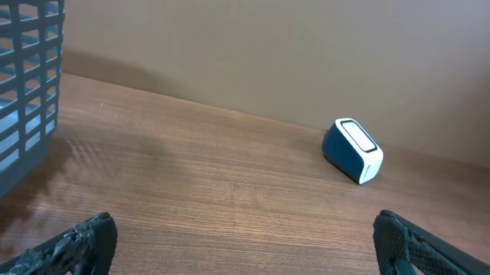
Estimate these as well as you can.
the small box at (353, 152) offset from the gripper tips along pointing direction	35.4 cm.
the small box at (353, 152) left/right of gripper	Right.
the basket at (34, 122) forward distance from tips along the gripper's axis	17.9 cm.
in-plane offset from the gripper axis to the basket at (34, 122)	Left 23.1 cm / down 3.2 cm.
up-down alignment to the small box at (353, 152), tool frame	Down 16.8 cm.
